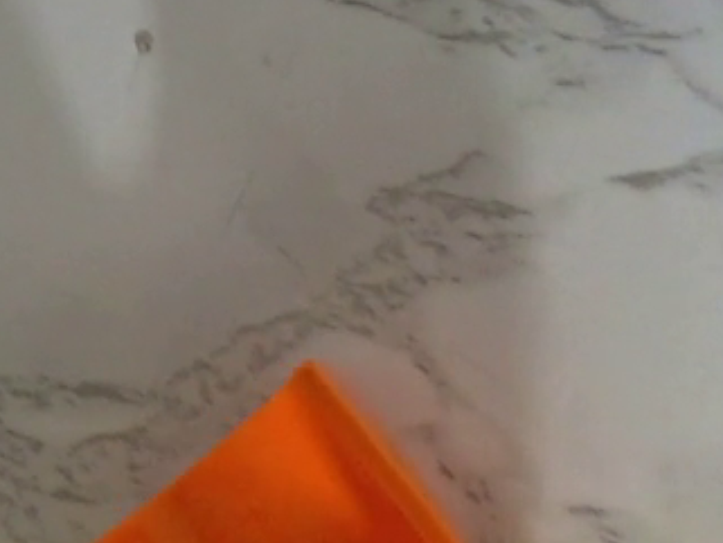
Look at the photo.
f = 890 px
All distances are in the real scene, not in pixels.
> how far away is the spot at pixel column 525, row 309 from the spot at pixel column 170, row 125
About 46 mm.
> Camera distance of the spot at pixel column 525, row 309?
About 99 mm.
> Find the depth of the spot at pixel column 170, row 125.
About 104 mm.
> Is the spot at pixel column 307, row 478 out past 40 mm from the camera?
Yes.
> Please tell me the depth of the spot at pixel column 667, row 48 as seen from the camera.
About 102 mm.
